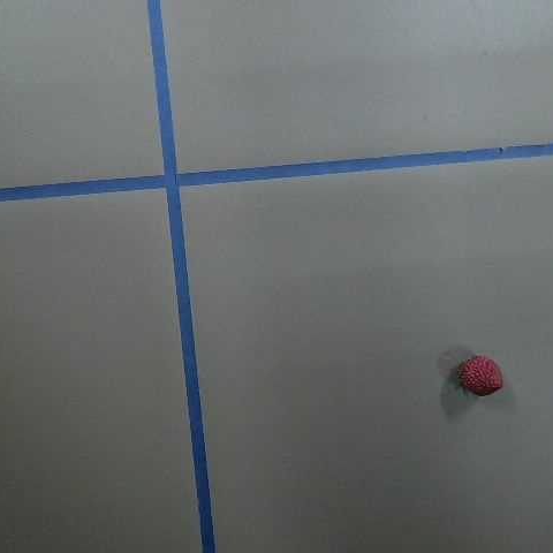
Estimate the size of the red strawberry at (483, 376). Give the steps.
True span ≈ 3.0 cm
Opposite edges: (460, 376), (501, 376)
Span in pixels = 501 - 460 = 41 px
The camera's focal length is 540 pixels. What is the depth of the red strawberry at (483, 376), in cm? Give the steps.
Depth = focal length · true span / span in pixels = 540 · 3.0 / 41 = 39.5 cm
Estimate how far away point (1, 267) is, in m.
0.41
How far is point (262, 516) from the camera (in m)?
0.42
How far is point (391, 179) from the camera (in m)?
0.43
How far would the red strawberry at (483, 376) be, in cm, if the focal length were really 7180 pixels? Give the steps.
Depth = focal length · true span / span in pixels = 7180 · 3.0 / 41 = 525.4 cm
